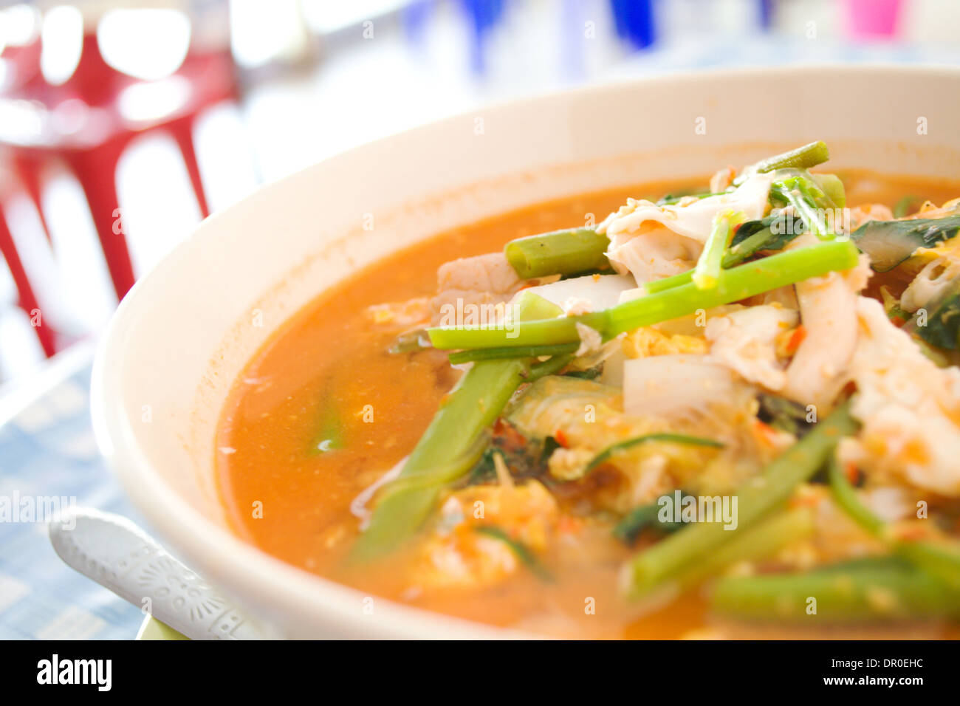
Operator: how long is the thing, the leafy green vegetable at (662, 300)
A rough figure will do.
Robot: approx. 3 in
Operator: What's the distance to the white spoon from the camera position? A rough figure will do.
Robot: approx. 9 in
